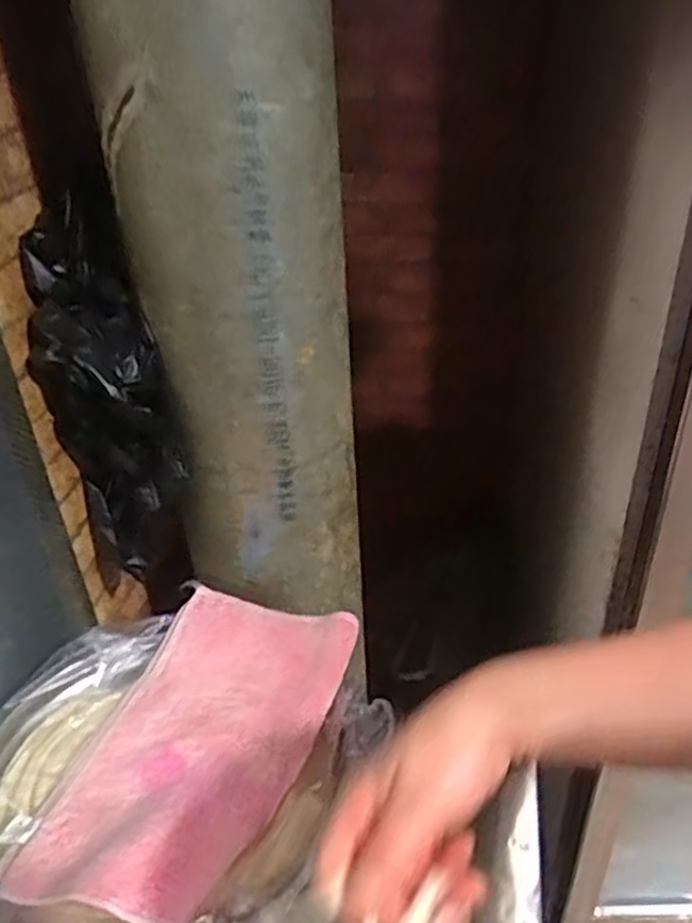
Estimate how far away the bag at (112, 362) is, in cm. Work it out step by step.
Endpoints: (32, 225), (169, 542)
Real span ≈ 28.0 cm
Apparent span = sqrt((169 - 32)^2 + (542 - 225)^2) = 345 px
Focal length ≈ 770 px
Distance from the camera = focal length * real span / apparent span = 770 * 28.0 / 345 = 62.5 cm
